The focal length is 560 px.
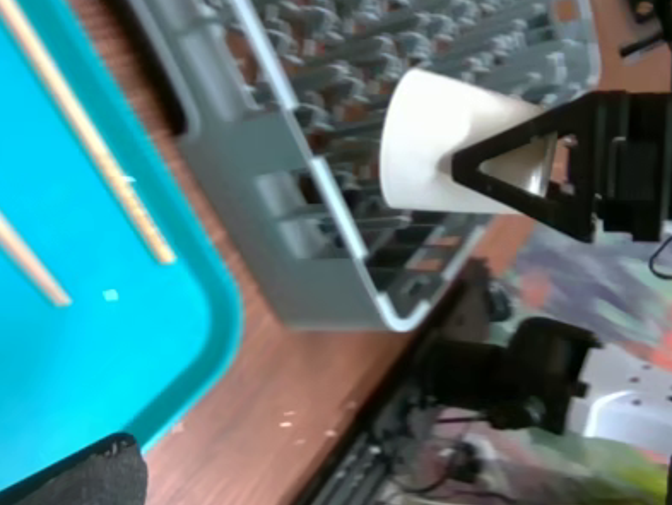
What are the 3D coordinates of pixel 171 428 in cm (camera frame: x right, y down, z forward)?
(-10.2, 11.1, 36.1)

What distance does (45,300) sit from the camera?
0.311 m

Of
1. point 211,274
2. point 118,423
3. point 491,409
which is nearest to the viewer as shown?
point 118,423

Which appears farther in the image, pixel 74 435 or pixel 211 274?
pixel 211 274

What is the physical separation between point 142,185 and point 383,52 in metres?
0.236

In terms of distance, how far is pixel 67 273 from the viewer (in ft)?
1.045

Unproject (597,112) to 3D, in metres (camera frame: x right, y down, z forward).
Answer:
(0.112, -0.061, 0.227)

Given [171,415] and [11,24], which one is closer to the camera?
[11,24]

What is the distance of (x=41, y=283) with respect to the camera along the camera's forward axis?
1.013 feet

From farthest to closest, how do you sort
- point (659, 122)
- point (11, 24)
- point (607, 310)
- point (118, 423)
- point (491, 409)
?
point (607, 310) > point (491, 409) > point (118, 423) > point (11, 24) > point (659, 122)

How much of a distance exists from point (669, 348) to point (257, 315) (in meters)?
0.930

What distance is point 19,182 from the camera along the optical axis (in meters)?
0.304

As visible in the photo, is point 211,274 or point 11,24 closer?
point 11,24

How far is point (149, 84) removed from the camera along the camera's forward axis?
35.4cm

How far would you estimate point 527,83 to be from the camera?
0.613m

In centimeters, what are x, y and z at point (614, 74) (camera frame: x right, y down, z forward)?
(40.4, -25.9, 76.5)

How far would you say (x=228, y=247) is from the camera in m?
0.393

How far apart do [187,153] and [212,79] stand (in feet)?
0.206

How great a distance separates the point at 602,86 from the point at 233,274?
656mm

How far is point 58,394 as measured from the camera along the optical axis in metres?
0.314

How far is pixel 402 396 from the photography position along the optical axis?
19.32 inches

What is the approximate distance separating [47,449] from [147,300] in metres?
0.093

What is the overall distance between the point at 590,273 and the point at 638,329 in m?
0.150
